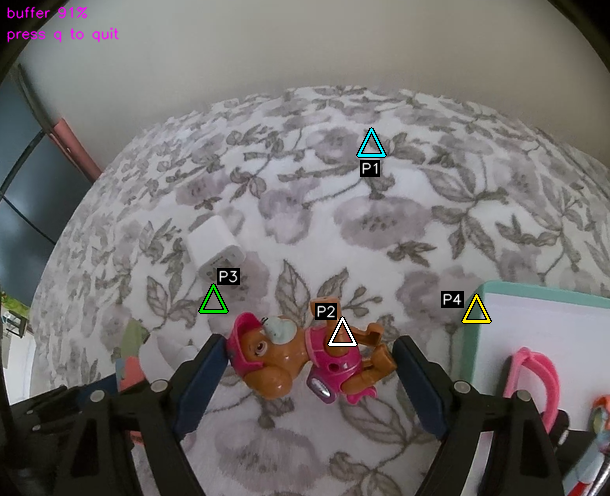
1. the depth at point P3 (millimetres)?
Approx. 184 mm.
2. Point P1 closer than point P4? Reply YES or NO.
NO.
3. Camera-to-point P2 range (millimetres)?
Approx. 94 mm.
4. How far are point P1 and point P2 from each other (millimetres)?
Approx. 220 mm.
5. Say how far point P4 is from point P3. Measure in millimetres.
Approx. 189 mm.
